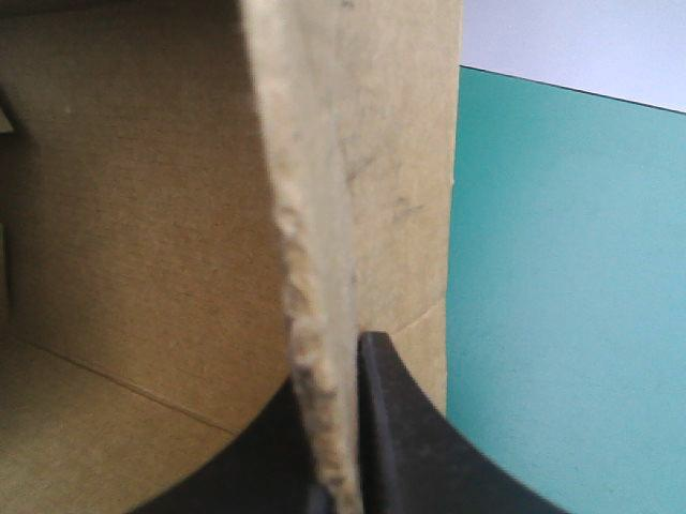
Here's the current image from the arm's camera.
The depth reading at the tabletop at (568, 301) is 360 mm.
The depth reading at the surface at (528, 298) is 367 mm.
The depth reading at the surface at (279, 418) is 83 mm.
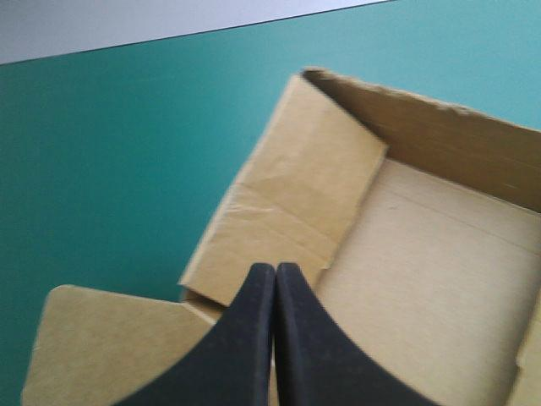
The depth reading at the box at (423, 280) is 351 mm.
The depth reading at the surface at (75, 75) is 529 mm.
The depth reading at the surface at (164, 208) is 435 mm.
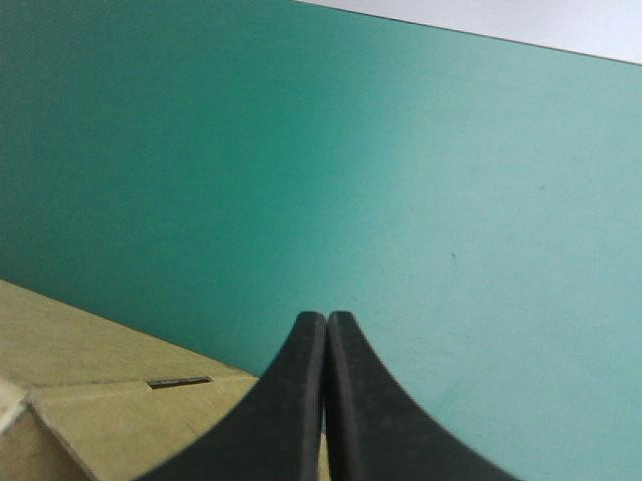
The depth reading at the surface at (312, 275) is 373 mm.
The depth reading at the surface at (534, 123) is 405 mm.
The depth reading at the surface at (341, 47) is 472 mm.
